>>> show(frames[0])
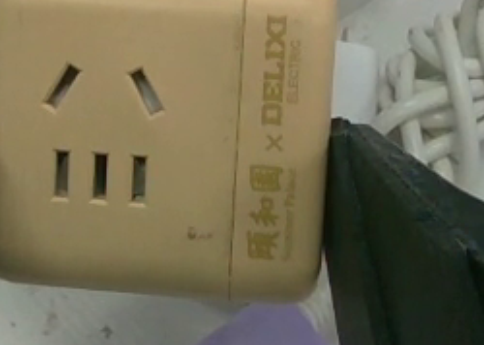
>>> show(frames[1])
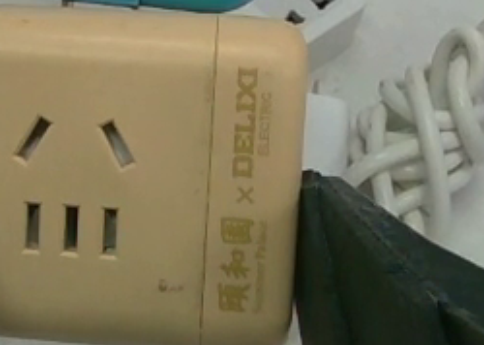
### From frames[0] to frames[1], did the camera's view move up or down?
up

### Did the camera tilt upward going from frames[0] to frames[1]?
yes

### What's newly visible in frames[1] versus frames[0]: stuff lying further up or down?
up

